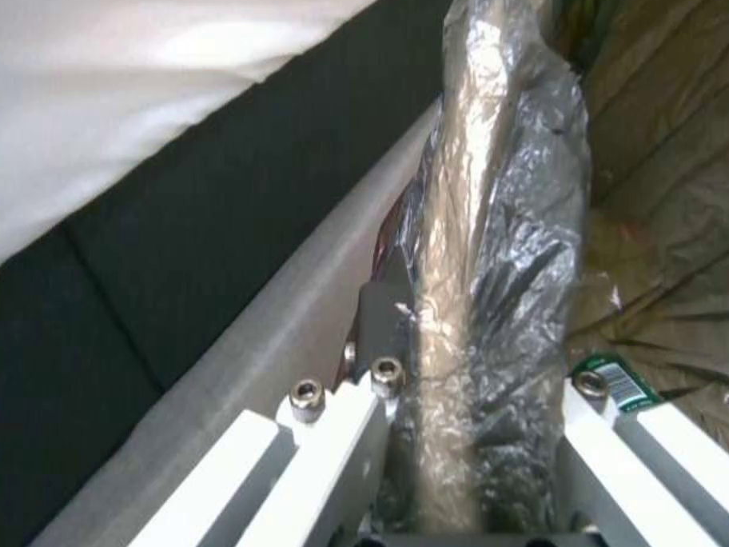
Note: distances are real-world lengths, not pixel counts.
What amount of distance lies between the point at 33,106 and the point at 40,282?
74 millimetres

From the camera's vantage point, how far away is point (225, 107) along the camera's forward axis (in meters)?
0.250

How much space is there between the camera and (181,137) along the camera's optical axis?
0.231m

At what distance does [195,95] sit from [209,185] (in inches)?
1.67

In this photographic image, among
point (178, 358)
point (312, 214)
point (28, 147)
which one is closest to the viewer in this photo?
point (28, 147)

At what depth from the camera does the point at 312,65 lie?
0.299 metres

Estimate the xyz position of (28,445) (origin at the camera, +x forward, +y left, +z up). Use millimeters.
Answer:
(202, 180, -69)

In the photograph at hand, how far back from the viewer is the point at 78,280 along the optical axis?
0.206m

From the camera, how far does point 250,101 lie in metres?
0.263

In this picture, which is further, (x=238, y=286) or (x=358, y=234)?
(x=358, y=234)

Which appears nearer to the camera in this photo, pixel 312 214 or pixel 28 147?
pixel 28 147

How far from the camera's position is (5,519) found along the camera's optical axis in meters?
0.205

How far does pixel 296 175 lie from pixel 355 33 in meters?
0.105

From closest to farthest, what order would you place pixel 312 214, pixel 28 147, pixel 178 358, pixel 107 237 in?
pixel 28 147 → pixel 107 237 → pixel 178 358 → pixel 312 214

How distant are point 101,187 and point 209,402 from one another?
4.99 inches

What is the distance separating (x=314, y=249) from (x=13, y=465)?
22.0 cm

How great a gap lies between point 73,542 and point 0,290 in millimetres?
119

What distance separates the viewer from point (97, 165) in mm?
195

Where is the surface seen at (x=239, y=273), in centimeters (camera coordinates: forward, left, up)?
(29.1, 9.4, 0.0)

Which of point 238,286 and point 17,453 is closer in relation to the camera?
point 17,453

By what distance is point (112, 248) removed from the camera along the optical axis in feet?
0.698

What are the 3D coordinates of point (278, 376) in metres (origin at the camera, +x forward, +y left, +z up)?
(0.320, 0.071, -0.064)

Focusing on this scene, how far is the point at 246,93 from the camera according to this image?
26.0 centimetres
